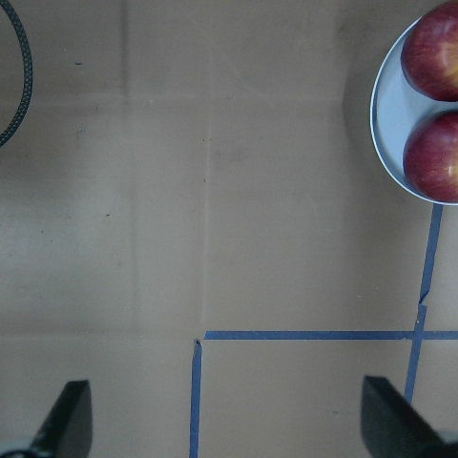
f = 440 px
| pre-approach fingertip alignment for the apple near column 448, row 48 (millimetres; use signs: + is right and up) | [185, 179] |
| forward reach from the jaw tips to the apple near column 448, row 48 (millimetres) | 201 |
